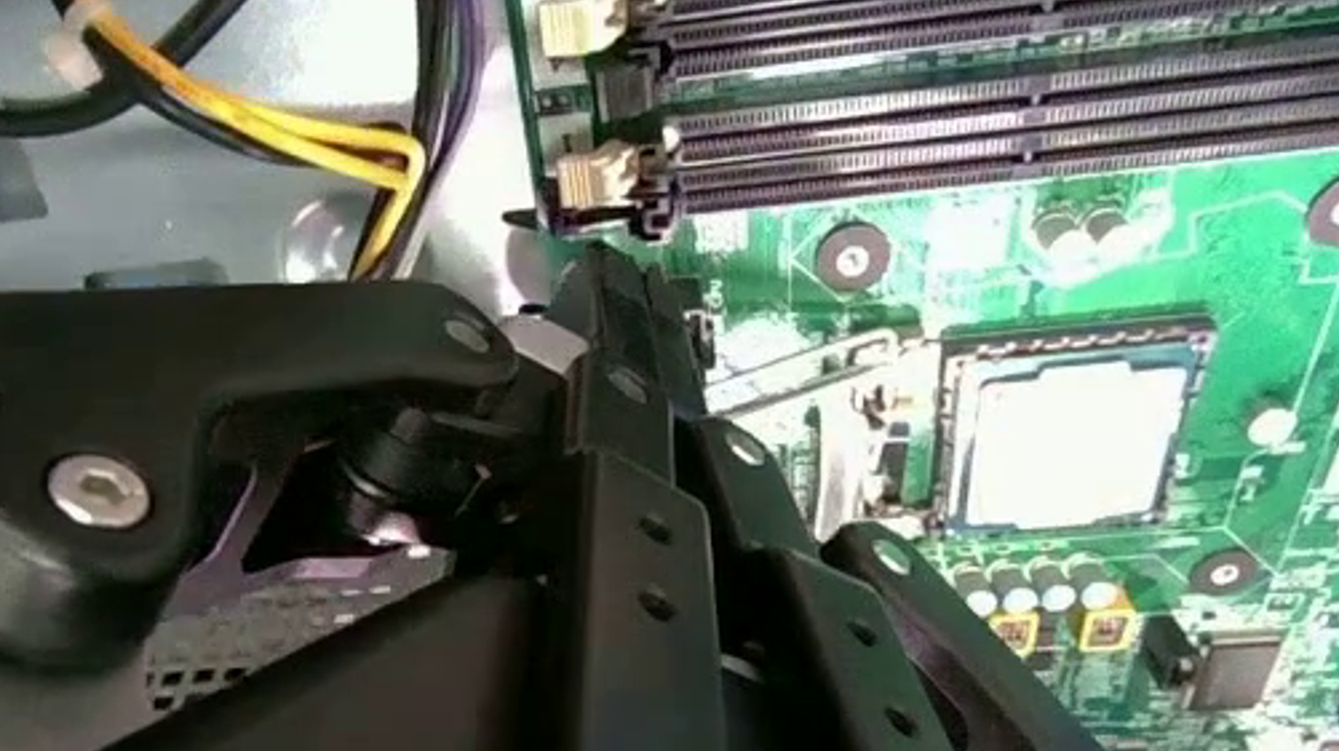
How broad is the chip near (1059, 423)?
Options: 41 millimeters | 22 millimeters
41 millimeters

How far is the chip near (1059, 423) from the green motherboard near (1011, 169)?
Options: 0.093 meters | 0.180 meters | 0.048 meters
0.048 meters

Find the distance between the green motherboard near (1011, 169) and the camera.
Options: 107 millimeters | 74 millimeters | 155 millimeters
155 millimeters

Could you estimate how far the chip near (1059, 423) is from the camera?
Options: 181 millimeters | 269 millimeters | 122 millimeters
181 millimeters

